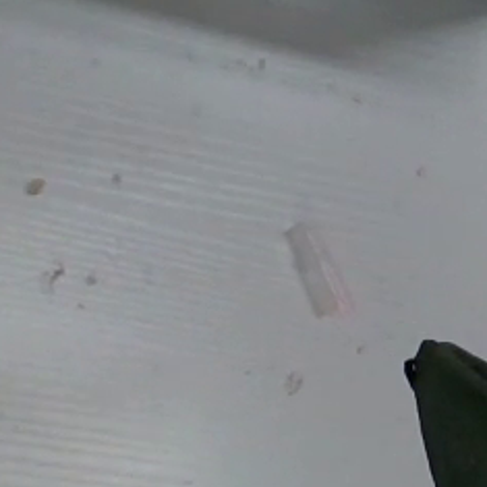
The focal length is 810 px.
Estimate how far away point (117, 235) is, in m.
0.248
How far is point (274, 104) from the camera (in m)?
0.256
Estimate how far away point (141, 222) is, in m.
0.250
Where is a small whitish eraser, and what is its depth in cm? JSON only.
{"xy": [313, 266], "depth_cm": 27.0}
